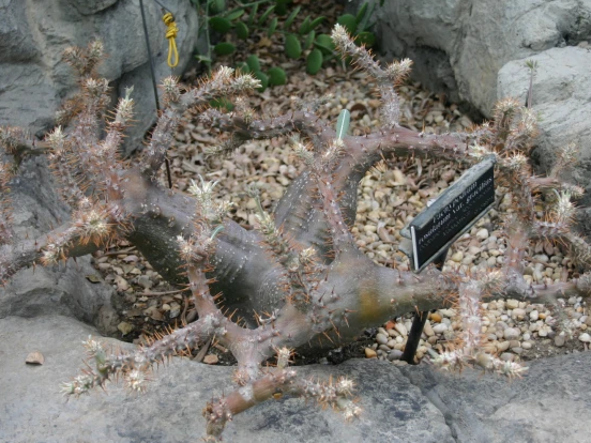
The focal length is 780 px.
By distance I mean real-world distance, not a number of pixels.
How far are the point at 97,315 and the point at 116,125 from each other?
71cm

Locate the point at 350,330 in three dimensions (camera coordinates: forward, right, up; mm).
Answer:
(2103, 148, -292)

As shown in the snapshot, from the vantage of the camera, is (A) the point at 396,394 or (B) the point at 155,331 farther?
(B) the point at 155,331

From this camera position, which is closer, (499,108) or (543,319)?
(499,108)

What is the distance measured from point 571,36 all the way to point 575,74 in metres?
0.33

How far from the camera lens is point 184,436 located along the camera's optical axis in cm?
194

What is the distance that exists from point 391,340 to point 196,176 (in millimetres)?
1307

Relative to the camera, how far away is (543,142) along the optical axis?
2.91m

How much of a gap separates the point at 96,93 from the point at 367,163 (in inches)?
34.3

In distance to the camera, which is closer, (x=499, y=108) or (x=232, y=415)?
(x=232, y=415)

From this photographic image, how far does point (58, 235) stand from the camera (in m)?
2.12

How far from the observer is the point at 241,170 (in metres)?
3.53

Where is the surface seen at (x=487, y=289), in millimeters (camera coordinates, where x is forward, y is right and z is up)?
(2007, 495, -175)

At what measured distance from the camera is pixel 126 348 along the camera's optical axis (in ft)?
6.96

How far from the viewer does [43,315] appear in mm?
2327

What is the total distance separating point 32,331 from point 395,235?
1473 millimetres

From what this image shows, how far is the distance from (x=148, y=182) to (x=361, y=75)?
6.32 ft

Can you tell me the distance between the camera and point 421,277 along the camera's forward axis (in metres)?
2.06

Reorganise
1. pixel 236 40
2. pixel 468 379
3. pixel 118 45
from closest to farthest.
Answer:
pixel 468 379 < pixel 118 45 < pixel 236 40

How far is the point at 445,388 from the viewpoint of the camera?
215cm

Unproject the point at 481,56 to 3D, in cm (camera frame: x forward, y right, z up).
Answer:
(340, 82, 73)

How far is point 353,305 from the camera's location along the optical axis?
6.72ft

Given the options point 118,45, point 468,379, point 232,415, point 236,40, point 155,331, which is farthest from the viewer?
point 236,40
